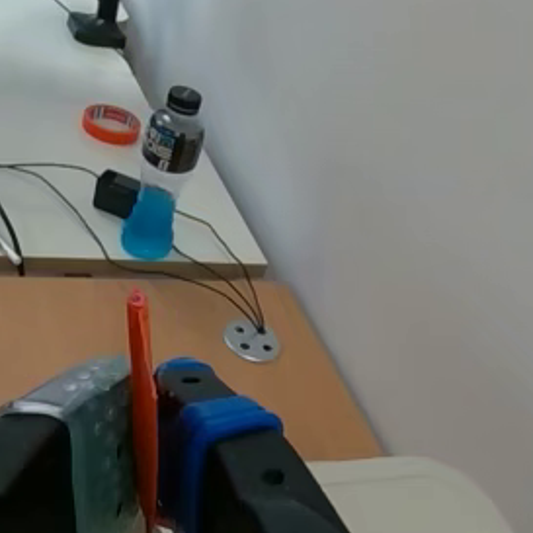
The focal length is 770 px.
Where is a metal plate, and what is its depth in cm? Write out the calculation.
Location: (256, 346)
Edge pixels: (225, 331), (279, 352)
Apparent size = sqrt((279 - 225)^2 + (352 - 331)^2) = 58 px
True size: about 7.2 cm
Distance from the camera = focal length * true size / apparent size = 770 * 7.2 / 58 = 95.6 cm
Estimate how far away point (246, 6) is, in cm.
112.4
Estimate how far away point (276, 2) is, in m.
1.047
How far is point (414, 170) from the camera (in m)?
0.809
